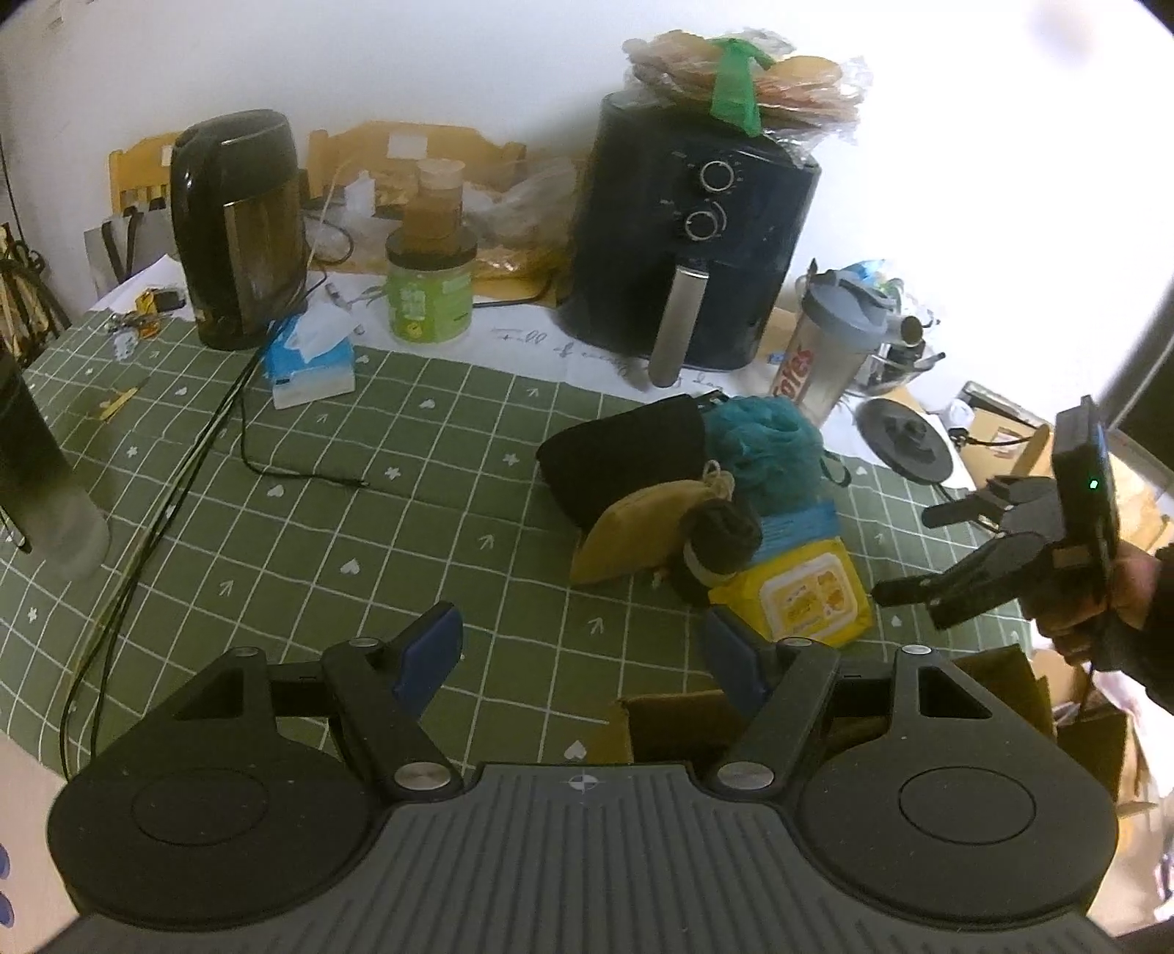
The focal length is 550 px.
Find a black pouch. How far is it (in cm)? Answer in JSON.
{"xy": [624, 462], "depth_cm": 37.1}
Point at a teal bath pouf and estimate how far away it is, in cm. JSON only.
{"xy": [771, 448], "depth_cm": 41.0}
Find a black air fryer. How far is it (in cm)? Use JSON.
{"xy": [689, 242], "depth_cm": 47.3}
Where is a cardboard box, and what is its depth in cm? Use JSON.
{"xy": [674, 726], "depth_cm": 20.8}
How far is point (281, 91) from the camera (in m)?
0.67
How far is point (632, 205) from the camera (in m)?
0.47
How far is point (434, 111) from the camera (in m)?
0.70
